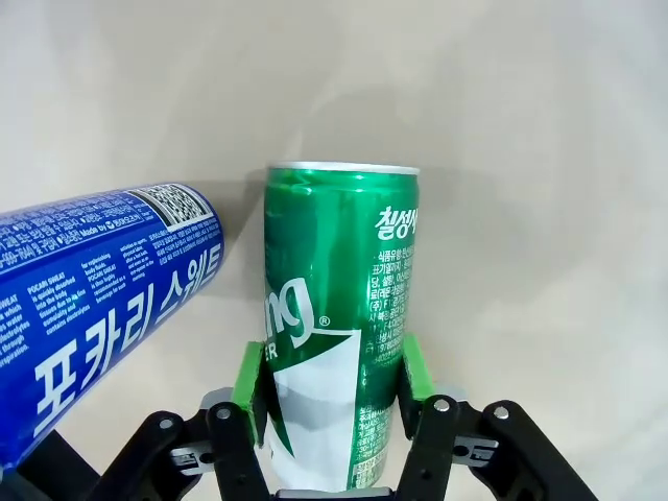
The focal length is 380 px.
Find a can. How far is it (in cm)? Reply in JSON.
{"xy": [339, 219], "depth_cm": 10.3}
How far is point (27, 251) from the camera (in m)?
0.060
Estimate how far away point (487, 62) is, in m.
0.134
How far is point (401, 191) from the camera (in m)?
0.107
